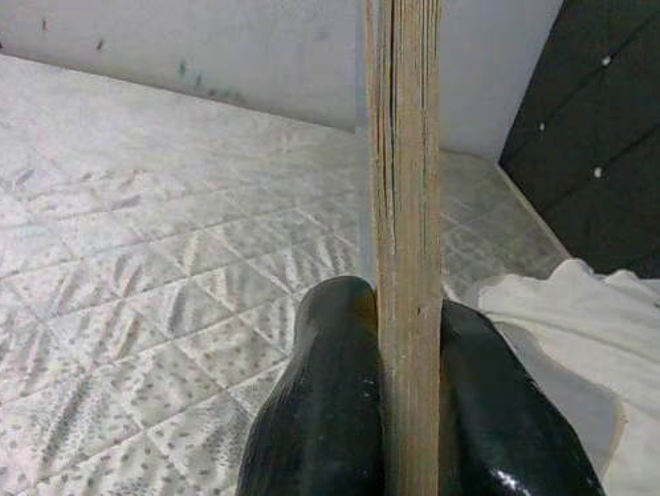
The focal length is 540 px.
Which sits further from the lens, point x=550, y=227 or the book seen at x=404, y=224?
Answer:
It would be point x=550, y=227.
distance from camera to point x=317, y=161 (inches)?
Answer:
Roughly 46.4 inches.
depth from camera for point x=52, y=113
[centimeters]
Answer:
I'd estimate 107.5 centimeters.
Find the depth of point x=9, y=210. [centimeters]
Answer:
About 78.1 centimeters.
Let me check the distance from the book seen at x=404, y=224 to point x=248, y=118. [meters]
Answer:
I get 1.282 meters.
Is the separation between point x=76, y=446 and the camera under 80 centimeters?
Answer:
yes
